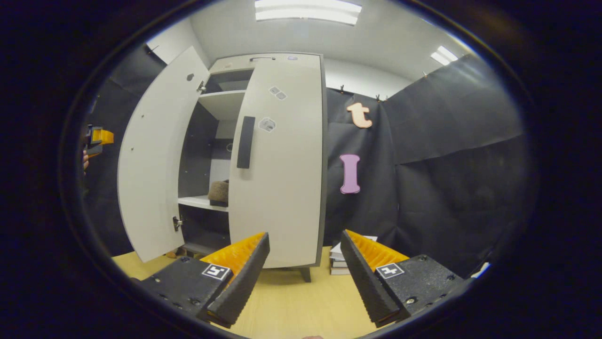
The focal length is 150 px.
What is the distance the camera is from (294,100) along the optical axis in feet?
1.482

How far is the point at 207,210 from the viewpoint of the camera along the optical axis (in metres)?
0.604

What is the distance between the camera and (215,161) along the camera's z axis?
0.685m

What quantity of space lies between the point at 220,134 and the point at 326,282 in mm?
908

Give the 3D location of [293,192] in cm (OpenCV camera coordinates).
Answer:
(-2.6, 6.1, 42.5)

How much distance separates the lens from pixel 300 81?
467 millimetres

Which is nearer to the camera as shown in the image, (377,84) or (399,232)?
(399,232)

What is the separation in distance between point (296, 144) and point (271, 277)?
1.761 ft

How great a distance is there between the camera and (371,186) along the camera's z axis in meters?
1.045

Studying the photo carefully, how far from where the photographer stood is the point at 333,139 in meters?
1.050

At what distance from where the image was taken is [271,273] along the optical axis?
44.6 cm

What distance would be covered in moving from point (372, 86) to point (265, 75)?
1.512 metres

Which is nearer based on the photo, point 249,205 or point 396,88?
point 249,205

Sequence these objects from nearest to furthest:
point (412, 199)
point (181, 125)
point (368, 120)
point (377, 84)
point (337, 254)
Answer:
point (181, 125) → point (337, 254) → point (412, 199) → point (368, 120) → point (377, 84)

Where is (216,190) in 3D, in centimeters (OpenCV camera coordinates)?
(-26.1, 6.0, 40.2)

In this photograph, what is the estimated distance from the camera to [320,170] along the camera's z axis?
0.452 metres

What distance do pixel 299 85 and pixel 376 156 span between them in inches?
34.25
